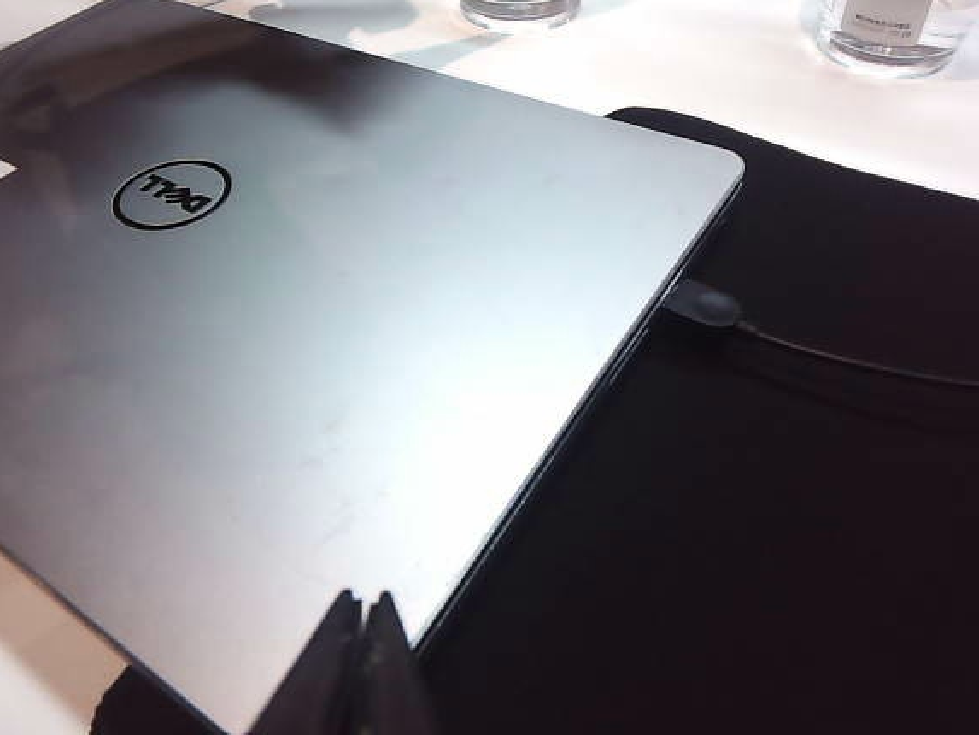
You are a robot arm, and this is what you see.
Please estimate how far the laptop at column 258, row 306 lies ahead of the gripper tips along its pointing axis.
0.132m.

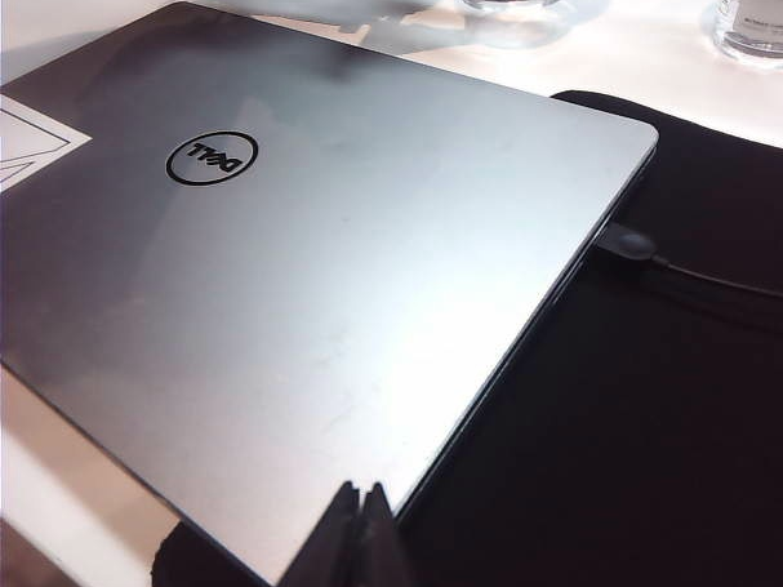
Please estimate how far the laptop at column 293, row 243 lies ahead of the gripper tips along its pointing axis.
0.131m.

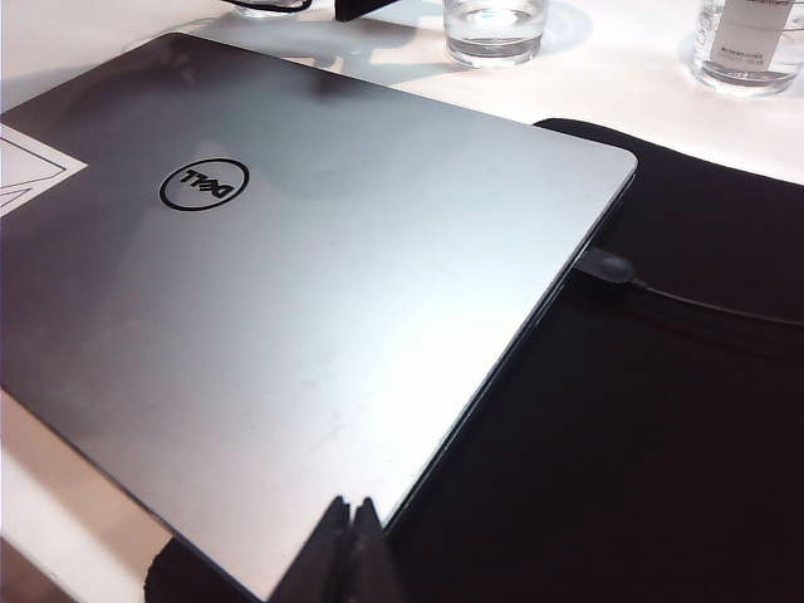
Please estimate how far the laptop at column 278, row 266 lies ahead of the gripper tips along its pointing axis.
0.131m.

